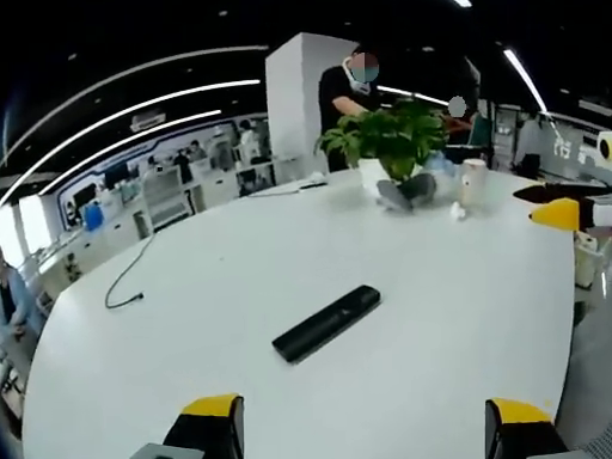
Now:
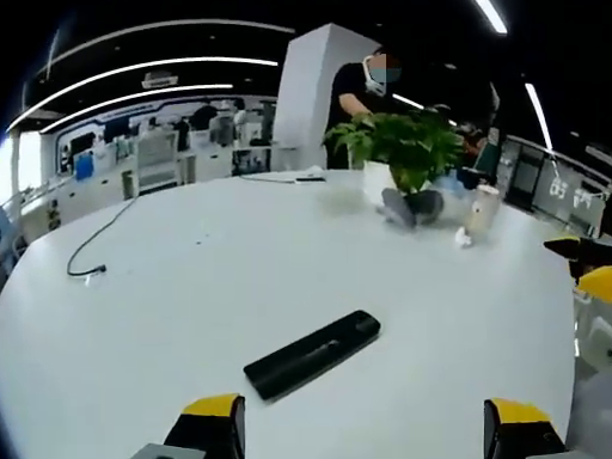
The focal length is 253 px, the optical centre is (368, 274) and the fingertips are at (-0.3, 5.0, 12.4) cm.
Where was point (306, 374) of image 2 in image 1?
[323, 337]
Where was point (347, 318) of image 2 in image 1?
[352, 293]
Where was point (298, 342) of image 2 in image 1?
[313, 317]
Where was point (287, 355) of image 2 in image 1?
[306, 326]
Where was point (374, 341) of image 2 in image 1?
[378, 306]
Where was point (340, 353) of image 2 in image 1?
[350, 318]
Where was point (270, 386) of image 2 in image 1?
[294, 351]
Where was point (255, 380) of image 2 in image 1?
[282, 348]
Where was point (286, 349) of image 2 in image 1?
[304, 323]
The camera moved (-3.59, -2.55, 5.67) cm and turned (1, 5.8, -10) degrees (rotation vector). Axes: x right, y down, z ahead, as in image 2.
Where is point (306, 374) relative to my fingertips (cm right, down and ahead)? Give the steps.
Same point in image 1: (323, 337)
Lens distortion: too large to triangulate
Estimated depth ~ 21.4 cm
Right of the camera ~ -5.7 cm
Down from the camera ~ 9.1 cm
Offset = (right, down, depth) - fingertips = (-5.7, 9.1, 21.4) - (-0.3, 5.0, 12.4) = (-5.4, 4.1, 9.0) cm
Would closing now pinch that exact spot? no
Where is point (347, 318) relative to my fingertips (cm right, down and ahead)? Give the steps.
Same point in image 1: (352, 293)
Lens distortion: small
Corrected for the turn = (352, 293) rotated by (-1, -5.8, 10) degrees = (323, 292)
Parallax in y = 292 - 318 = -26 px
Pixels from centre = 292 - 274 = 18 px
Depth = (focal length * move down - pixels from centre * move ahead) / parallax = (253 * (-2.55) - 18 * 5.67) / (-26) = (-645.15 - 102.06) / (-26) = -747.21 / (-26) = 28.7 cm
Right of the camera = (x - centre x) * depth / focal length = (347 - 368) * 28.7 / 253 = -2.4 cm
Down from the camera = (y - centre y) * depth / focal length = (318 - 274) * 28.7 / 253 = 5.0 cm
Offset = (right, down, depth) - fingertips = (-2.4, 5.0, 28.7) - (-0.3, 5.0, 12.4) = (-2.1, 0.0, 16.3) cm
Would closing now pinch that exact spot? no
